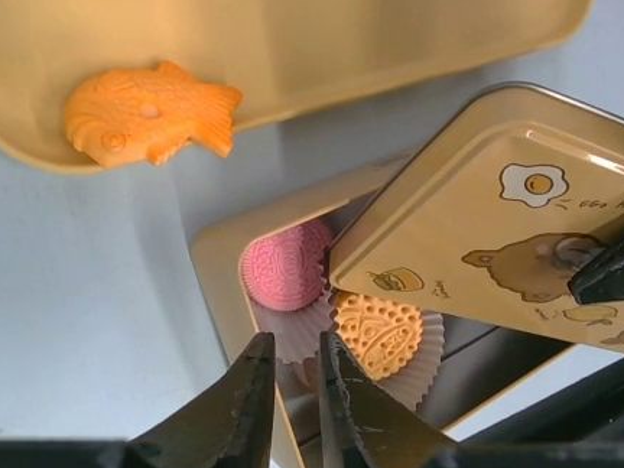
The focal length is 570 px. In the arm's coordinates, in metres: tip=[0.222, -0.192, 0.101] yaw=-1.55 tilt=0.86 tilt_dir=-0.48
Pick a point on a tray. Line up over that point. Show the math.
Tray: pixel (416, 5)
Where the gripper would land: (186, 290)
Offset right in the image ~ 0.113 m
Offset up in the image ~ 0.124 m
Image right, in the arm's axes = (cos(yaw), sin(yaw)) = (cos(-1.55), sin(-1.55)) = (0.021, -1.000)
Image up, in the arm's axes = (-sin(yaw), cos(yaw)) = (1.000, 0.021)
Move = offset right * image right + offset up * image up = 0.113 * (0.021, -1.000) + 0.124 * (1.000, 0.021) = (0.126, -0.110) m
New position = tip + move = (0.222, -0.192) + (0.126, -0.110) = (0.348, -0.302) m
Length of the move = sqrt(0.126**2 + (-0.110)**2) = 0.167 m
Already lined up (within 0.02 m)? 0.167 >= 0.02, so no
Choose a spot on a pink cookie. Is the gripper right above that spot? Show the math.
Pink cookie: pixel (282, 266)
Where the gripper would land: (186, 290)
Offset right in the image ~ 0.034 m
Offset up in the image ~ 0.009 m
Image right, in the arm's axes = (cos(yaw), sin(yaw)) = (cos(-1.55), sin(-1.55)) = (0.021, -1.000)
Image up, in the arm's axes = (-sin(yaw), cos(yaw)) = (1.000, 0.021)
Move = offset right * image right + offset up * image up = 0.034 * (0.021, -1.000) + 0.009 * (1.000, 0.021) = (0.010, -0.034) m
New position = tip + move = (0.222, -0.192) + (0.010, -0.034) = (0.232, -0.226) m
Length of the move = sqrt(0.010**2 + (-0.034)**2) = 0.035 m
Lined up (within 0.02 m)? 0.035 >= 0.02, so no
